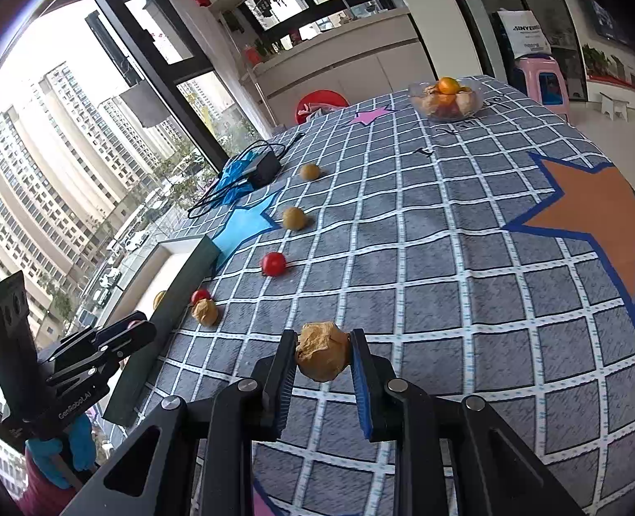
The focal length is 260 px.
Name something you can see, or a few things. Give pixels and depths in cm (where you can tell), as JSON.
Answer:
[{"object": "pink stool", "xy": [542, 77]}, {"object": "black adapter", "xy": [262, 167], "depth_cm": 42.1}, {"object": "papery tan husk fruit", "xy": [321, 351], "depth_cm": 9.9}]

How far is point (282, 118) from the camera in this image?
1.509 m

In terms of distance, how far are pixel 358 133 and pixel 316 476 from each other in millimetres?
455

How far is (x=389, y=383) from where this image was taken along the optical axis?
0.073m

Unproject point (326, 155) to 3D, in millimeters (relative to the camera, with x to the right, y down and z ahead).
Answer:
(14, -166, 391)

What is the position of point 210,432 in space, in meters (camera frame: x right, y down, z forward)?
(-0.028, 0.044, 0.050)

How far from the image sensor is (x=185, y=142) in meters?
1.279

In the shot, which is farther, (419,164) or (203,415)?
(419,164)

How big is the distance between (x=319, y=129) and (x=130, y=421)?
0.627 m

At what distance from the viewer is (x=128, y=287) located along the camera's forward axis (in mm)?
384

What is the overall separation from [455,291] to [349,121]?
452 millimetres

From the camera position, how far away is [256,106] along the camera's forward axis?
58.27 inches

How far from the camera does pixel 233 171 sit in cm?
51.0

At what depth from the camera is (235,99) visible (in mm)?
1598

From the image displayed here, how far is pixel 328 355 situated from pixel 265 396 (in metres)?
0.036

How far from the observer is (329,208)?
0.892 feet

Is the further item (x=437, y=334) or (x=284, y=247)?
(x=284, y=247)

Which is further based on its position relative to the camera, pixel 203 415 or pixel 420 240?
pixel 420 240
